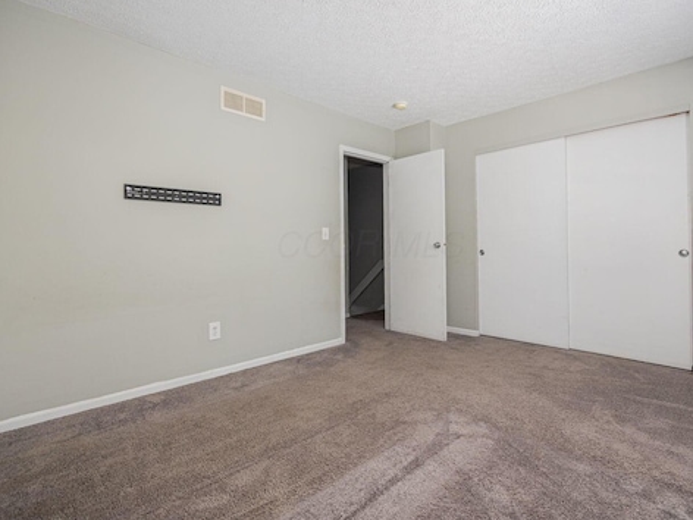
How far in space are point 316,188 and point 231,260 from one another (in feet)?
3.63

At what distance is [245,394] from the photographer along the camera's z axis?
2.56 metres

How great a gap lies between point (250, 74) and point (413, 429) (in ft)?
9.45

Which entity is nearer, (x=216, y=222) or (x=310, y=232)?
(x=216, y=222)

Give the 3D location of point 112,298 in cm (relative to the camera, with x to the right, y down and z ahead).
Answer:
(-149, 24, 245)

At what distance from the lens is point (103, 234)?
7.89ft

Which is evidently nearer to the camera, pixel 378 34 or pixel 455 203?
pixel 378 34

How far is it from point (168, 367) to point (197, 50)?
2.28 m

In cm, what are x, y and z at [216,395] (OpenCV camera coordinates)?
(-86, 91, 255)

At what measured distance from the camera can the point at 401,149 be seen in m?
4.27

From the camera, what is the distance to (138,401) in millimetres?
2476

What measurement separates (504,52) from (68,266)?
3.22m

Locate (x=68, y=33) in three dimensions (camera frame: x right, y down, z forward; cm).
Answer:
(-168, -139, 226)

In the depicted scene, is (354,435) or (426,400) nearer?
(354,435)

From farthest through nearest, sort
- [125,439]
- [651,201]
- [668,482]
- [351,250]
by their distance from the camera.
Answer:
[351,250], [651,201], [125,439], [668,482]

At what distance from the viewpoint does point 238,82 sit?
2.98 metres

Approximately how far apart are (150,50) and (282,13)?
106cm

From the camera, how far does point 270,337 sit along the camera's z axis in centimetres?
326

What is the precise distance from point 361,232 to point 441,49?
3.75 meters

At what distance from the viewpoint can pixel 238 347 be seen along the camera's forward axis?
3053mm

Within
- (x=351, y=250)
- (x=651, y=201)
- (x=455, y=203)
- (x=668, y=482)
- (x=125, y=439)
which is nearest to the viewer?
(x=668, y=482)

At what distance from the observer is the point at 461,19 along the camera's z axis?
2.15 metres

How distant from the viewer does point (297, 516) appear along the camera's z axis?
138cm
